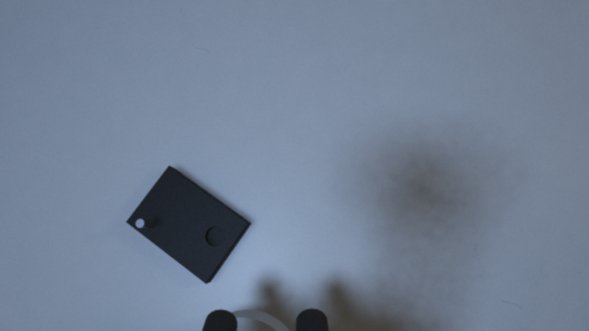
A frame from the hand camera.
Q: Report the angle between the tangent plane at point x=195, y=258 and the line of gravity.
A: ~90°
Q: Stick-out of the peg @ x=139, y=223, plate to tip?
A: ~0.6 inches
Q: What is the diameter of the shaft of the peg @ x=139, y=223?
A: ~0.2 inches
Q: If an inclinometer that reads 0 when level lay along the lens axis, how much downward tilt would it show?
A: ~78°
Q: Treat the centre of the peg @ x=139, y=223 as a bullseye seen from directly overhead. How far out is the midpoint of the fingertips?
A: ~3.3 inches
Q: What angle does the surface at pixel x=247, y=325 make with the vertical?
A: ~90°
